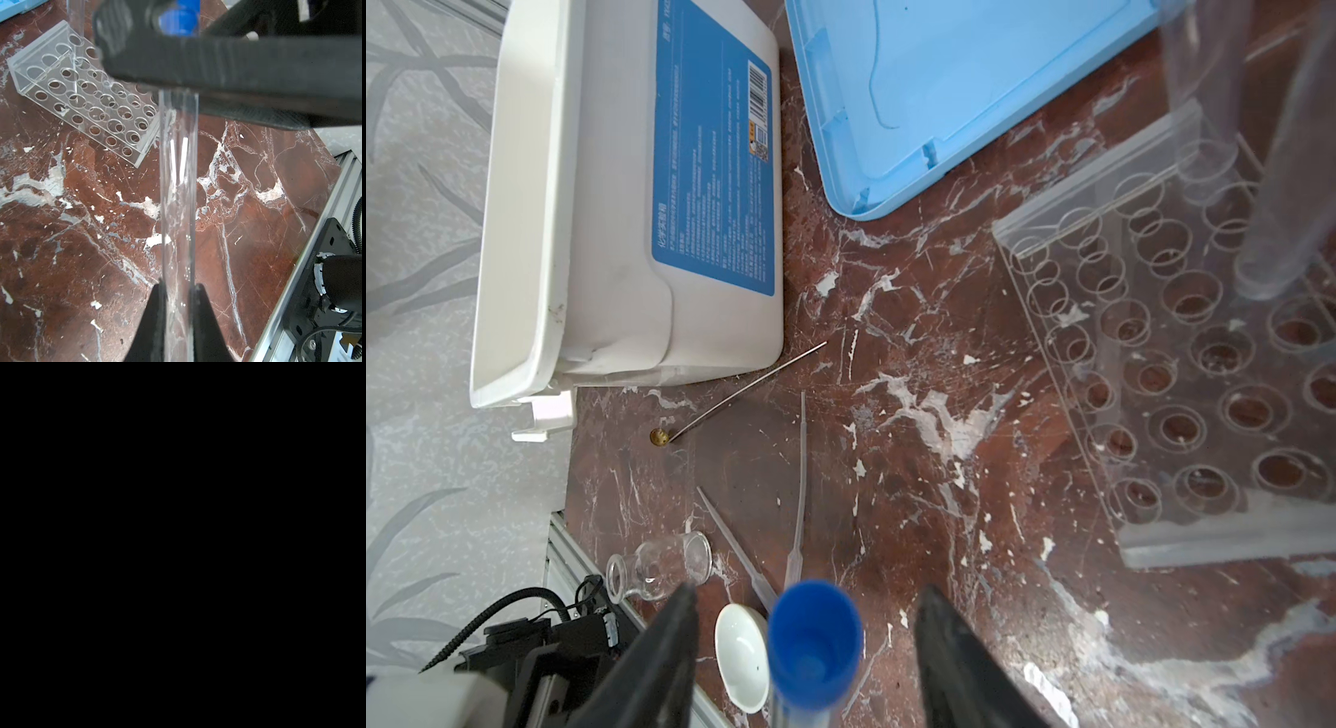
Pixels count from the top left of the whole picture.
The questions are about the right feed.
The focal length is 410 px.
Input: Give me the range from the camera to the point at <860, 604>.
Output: 259 mm
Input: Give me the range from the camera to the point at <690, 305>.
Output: 245 mm
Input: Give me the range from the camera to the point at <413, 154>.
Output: 511 mm
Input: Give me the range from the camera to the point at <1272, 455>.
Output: 159 mm
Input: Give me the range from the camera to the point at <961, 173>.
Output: 242 mm
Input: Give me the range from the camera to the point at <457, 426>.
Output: 562 mm
